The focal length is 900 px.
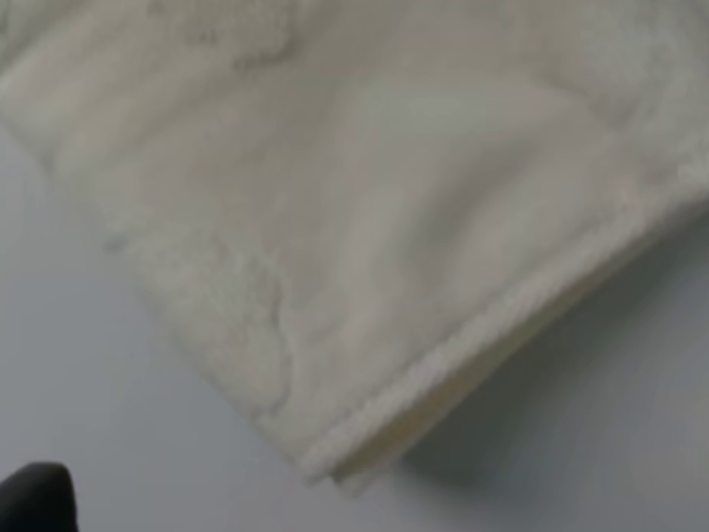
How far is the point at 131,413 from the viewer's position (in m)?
0.203

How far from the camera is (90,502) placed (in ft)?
0.692

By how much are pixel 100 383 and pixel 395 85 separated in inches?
3.67

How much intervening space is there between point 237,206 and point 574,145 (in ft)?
0.207

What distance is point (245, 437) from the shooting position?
0.195m

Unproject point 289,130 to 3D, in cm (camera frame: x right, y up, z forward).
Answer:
(-1.2, 2.6, 17.3)

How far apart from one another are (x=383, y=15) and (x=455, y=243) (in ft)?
0.145

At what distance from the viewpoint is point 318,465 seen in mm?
163

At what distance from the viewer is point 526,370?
6.87 inches

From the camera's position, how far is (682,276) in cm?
16.1

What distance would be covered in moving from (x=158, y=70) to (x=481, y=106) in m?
0.061

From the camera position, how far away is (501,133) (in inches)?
6.40

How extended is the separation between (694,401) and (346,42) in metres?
0.092

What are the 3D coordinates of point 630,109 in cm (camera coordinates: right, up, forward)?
(4.8, 2.7, 15.5)

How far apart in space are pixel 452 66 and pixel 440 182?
2.1 cm

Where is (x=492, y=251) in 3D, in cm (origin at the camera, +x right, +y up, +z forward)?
(2.5, 0.3, 16.3)

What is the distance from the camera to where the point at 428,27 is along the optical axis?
0.166 meters

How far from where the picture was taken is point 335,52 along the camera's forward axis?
6.72 inches
